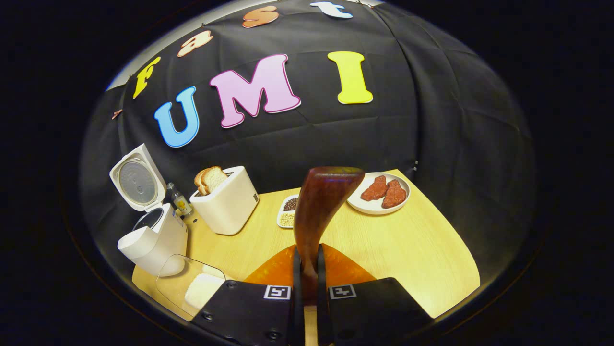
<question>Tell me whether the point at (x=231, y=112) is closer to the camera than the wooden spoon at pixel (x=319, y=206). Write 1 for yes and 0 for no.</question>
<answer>0</answer>
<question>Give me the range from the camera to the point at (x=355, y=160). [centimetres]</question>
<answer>About 66.6 cm from the camera.</answer>
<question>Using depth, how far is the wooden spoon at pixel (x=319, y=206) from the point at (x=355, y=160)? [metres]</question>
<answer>That's roughly 0.627 m.</answer>
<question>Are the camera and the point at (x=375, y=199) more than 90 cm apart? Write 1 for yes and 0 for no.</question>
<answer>0</answer>
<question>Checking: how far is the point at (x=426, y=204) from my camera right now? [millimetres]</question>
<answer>322 mm or so.</answer>
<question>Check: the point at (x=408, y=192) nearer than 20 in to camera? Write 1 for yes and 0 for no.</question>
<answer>1</answer>
